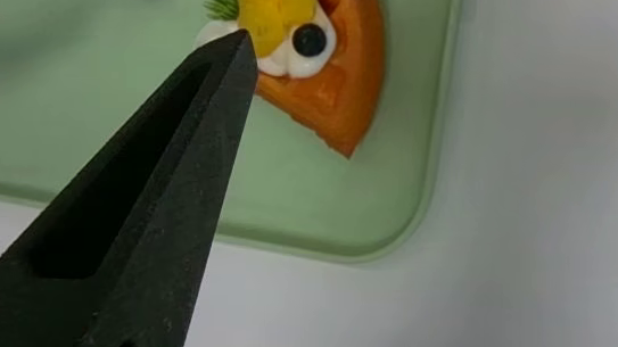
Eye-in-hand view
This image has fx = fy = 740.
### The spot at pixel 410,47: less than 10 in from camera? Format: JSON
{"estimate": false}

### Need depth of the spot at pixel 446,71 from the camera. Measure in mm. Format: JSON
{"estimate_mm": 313}

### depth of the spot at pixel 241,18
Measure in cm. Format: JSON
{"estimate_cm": 30.0}

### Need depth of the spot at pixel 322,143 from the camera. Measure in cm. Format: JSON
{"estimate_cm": 33.9}

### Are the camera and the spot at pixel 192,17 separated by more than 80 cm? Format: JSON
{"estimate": false}

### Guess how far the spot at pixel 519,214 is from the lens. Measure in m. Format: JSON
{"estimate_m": 0.299}

